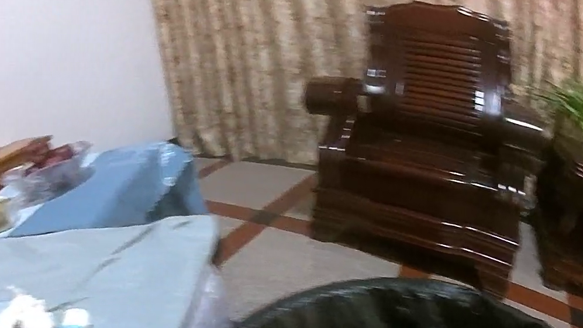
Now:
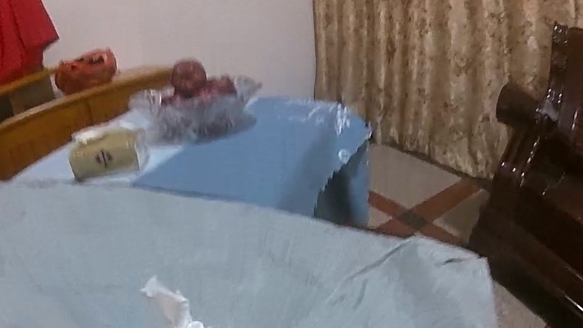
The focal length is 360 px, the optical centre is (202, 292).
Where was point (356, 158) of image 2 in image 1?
[185, 180]
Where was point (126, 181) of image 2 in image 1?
[4, 235]
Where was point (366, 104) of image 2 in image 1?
[221, 129]
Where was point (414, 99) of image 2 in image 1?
[260, 113]
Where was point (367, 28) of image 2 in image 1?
[210, 60]
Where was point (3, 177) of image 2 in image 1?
out of view
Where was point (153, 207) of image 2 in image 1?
[18, 246]
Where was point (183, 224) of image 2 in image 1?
[34, 251]
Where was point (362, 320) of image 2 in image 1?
[120, 268]
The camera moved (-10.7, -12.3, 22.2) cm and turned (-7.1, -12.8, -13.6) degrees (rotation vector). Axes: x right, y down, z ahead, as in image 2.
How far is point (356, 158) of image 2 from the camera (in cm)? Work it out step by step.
Match in image 1: (185, 180)
Lens distortion: too large to triangulate
Depth ~ 82.6 cm
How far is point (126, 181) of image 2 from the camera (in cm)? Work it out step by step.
Match in image 1: (4, 235)
Lens distortion: too large to triangulate
Depth ~ 52.3 cm
